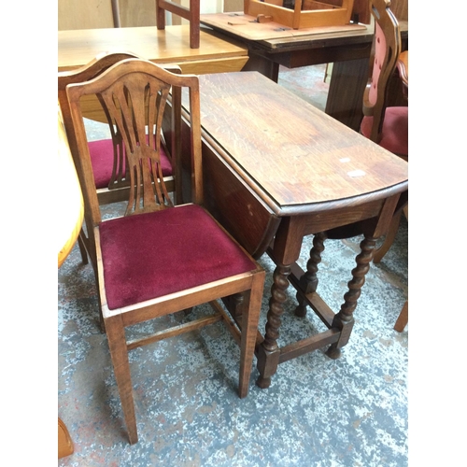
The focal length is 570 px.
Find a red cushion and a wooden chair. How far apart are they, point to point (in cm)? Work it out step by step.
Red cushion: at (165, 253), depth ≈ 163.6 cm
Wooden chair: at (159, 227), depth ≈ 173.0 cm
Difference across the image ≈ 8.3 cm
Depth difference = 173.0 − 163.6 = 9.4 cm
Straight-line distance = √(difference across the image² + depth difference²) = √(8.3² + 9.4²) = 12.5 cm
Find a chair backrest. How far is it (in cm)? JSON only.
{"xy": [139, 132], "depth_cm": 170.2}
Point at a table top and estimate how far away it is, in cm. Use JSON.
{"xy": [293, 147], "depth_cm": 170.8}
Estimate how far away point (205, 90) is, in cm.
205.4
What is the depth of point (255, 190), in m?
1.537
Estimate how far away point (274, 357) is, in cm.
187.0
